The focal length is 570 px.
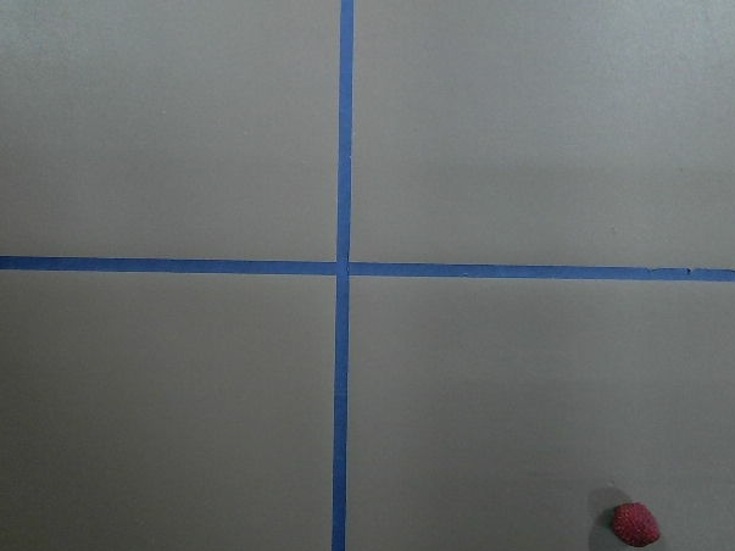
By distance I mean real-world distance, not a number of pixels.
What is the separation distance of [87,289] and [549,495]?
0.375m

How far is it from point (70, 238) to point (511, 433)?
35.7 cm

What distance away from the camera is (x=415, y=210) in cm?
42.7

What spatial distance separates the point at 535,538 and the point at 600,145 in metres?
0.300

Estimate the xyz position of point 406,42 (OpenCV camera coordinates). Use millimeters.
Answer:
(29, -177, 430)

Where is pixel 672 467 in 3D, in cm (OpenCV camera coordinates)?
(23.1, 14.6, 43.1)

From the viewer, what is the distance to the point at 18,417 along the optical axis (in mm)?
408

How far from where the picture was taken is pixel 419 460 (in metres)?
0.422

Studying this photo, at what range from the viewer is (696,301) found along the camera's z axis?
1.432 ft

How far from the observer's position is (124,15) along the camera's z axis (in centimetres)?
42.1

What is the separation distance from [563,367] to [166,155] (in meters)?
0.337

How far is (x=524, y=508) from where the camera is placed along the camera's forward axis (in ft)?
1.392

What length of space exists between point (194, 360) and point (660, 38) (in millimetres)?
432

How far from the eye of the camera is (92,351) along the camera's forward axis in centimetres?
41.3

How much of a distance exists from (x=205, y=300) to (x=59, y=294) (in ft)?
0.349

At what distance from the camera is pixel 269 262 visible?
0.420 metres

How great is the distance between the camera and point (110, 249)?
415 mm

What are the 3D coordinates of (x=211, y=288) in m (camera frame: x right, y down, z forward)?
(-0.115, 0.009, 0.418)
